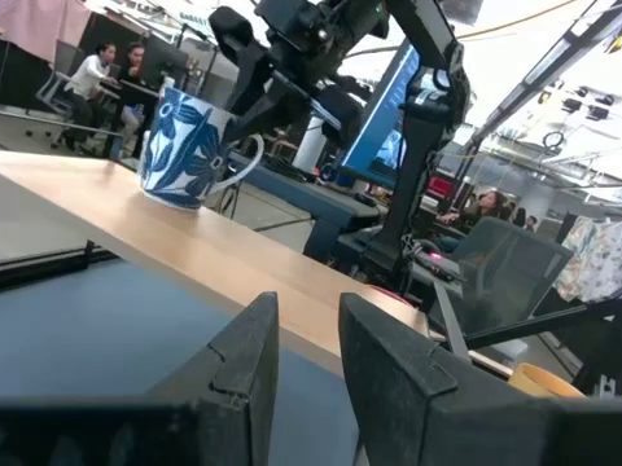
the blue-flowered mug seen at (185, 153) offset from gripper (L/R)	10cm to the left
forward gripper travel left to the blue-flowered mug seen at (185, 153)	33cm
